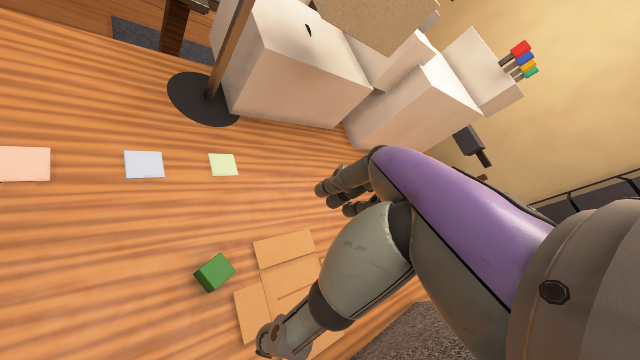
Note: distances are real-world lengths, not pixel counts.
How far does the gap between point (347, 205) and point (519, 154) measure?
281.5 centimetres

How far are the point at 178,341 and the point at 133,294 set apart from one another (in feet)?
0.330

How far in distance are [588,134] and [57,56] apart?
3109 millimetres

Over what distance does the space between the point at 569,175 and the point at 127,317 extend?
117.19 inches

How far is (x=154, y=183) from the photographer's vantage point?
450 mm

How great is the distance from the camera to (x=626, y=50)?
179.4cm

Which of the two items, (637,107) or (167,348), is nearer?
(167,348)

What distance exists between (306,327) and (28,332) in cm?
41.7

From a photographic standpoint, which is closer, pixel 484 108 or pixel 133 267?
pixel 133 267

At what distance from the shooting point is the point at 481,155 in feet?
6.469

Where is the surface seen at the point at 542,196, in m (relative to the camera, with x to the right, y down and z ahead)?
(2.045, 0.152, 2.166)

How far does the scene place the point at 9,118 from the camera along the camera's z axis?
36.8 cm

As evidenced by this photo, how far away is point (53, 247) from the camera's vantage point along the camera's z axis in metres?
0.334

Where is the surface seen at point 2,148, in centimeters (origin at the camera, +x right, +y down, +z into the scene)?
(-46.6, -4.6, 34.6)

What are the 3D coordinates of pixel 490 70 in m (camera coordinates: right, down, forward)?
(0.780, -0.501, 1.078)

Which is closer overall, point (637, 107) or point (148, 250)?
point (148, 250)

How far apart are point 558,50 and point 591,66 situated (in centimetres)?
27.8

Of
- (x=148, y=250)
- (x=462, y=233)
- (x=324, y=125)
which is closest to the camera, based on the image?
(x=462, y=233)

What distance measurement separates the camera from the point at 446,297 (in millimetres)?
58

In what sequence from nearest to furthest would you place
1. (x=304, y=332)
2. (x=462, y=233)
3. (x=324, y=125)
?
(x=462, y=233)
(x=304, y=332)
(x=324, y=125)

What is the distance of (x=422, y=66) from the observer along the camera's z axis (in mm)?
755

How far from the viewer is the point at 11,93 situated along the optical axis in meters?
0.384

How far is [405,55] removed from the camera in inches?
26.97
